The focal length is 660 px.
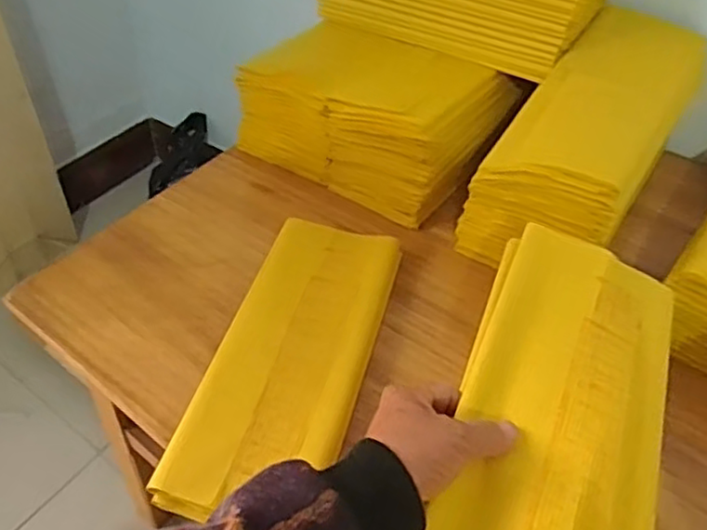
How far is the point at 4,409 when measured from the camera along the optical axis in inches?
40.65

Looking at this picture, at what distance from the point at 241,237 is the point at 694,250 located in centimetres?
43.1

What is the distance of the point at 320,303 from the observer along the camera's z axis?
616 mm

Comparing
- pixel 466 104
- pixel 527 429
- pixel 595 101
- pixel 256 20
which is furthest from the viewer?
pixel 256 20

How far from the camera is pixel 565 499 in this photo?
396 millimetres

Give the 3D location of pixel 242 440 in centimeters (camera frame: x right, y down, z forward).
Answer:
(-8.9, 13.6, 51.7)

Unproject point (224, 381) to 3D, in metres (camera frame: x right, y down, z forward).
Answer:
(-0.110, 0.098, 0.553)

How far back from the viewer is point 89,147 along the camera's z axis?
52.75 inches

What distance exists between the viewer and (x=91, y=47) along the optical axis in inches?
49.80

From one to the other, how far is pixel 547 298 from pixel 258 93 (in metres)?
0.39

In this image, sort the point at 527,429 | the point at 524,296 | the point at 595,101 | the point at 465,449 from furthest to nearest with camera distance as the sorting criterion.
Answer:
the point at 595,101
the point at 524,296
the point at 527,429
the point at 465,449

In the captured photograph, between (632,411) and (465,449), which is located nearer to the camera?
(465,449)

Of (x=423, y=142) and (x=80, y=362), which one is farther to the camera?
(x=423, y=142)

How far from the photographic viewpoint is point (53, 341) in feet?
1.94

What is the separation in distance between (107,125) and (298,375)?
1.01 meters

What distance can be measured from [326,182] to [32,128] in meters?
0.70

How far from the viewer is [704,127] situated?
32.82 inches

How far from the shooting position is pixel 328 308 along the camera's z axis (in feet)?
2.01

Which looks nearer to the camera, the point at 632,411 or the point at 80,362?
the point at 632,411

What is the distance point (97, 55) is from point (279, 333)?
0.97m

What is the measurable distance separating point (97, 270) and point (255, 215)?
0.609 feet

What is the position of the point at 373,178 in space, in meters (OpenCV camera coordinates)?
(0.020, -0.095, 0.720)

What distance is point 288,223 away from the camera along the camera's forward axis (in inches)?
27.50
